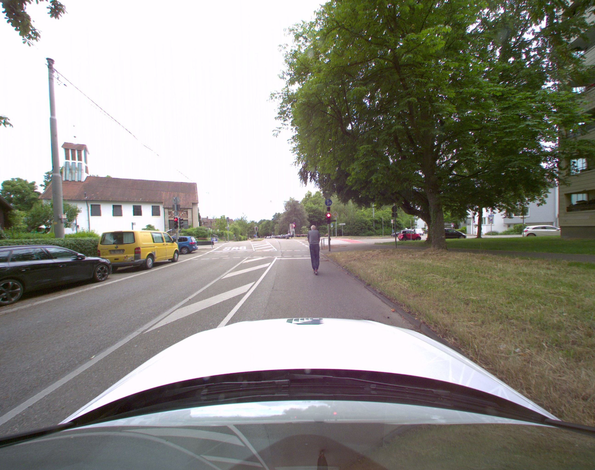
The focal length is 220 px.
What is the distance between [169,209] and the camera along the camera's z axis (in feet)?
155

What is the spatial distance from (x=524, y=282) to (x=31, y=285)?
39.2 ft

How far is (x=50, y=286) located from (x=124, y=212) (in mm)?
48424

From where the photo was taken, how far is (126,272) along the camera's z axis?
1018cm

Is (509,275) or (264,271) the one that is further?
(264,271)

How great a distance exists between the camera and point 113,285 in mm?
7387

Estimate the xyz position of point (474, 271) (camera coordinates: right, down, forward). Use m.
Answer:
(4.51, 0.99, 5.82)

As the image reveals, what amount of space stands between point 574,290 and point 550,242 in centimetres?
1421

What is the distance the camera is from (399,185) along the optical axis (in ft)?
36.7

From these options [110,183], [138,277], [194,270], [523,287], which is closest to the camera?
[523,287]

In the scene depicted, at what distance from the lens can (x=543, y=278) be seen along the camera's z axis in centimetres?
491

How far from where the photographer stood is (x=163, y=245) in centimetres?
1250

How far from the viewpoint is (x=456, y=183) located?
51.6ft

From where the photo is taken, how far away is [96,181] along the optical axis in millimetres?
46542

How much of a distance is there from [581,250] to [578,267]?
5.16 metres

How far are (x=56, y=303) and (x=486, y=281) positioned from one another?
10.0 meters

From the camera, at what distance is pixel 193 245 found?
2016 cm

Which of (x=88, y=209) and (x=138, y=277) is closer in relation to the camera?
(x=138, y=277)

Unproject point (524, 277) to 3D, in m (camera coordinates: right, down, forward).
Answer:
(4.95, 0.96, 4.95)

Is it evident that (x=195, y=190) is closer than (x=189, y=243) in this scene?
No

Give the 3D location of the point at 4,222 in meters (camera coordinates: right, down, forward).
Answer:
(-19.41, -0.72, 14.56)

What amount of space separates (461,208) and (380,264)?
18.2 m

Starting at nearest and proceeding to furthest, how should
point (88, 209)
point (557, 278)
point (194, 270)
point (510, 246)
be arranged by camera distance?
point (557, 278)
point (194, 270)
point (510, 246)
point (88, 209)
